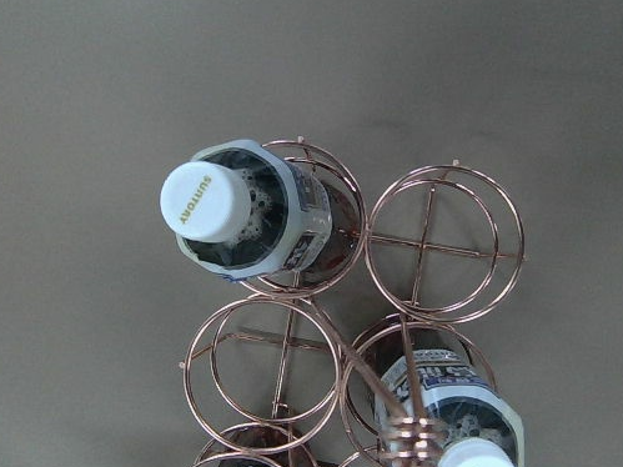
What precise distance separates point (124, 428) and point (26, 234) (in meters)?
0.167

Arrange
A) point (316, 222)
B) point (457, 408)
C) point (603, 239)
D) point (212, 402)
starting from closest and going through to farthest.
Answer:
1. point (457, 408)
2. point (316, 222)
3. point (603, 239)
4. point (212, 402)

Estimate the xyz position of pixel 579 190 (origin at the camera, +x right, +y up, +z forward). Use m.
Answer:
(0.193, 0.031, 0.409)

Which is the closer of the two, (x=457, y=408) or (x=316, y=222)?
(x=457, y=408)

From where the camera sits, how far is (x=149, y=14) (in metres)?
0.453

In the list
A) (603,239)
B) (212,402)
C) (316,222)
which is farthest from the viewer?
(212,402)

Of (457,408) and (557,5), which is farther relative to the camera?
(557,5)

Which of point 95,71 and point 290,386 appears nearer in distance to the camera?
point 290,386

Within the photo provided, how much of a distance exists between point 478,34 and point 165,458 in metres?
0.391

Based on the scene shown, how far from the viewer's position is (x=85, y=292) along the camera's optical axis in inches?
17.73

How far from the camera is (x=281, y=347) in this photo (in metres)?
0.431

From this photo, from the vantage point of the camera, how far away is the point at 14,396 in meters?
0.454

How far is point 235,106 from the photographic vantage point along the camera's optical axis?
0.442m

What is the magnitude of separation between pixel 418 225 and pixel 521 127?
102mm

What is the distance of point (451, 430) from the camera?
23.0cm

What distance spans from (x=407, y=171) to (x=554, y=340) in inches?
6.36

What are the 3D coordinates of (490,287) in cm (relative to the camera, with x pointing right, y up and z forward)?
(13.0, -3.9, 41.4)

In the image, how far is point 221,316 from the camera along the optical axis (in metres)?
0.438

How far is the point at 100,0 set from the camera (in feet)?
1.503

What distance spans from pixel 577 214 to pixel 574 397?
0.132 m

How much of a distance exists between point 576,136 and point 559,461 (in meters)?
0.234

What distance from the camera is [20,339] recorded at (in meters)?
0.455

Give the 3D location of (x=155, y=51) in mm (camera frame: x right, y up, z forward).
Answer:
(-117, 137, 451)
